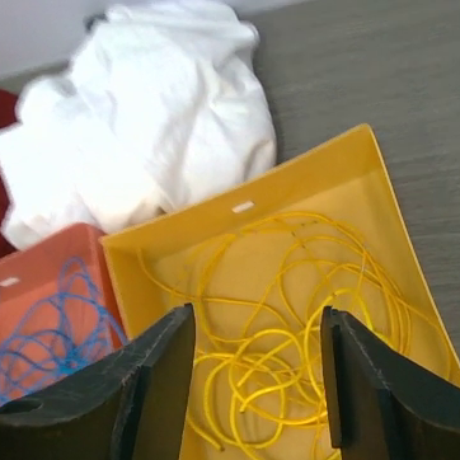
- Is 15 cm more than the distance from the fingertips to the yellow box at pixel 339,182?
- No.
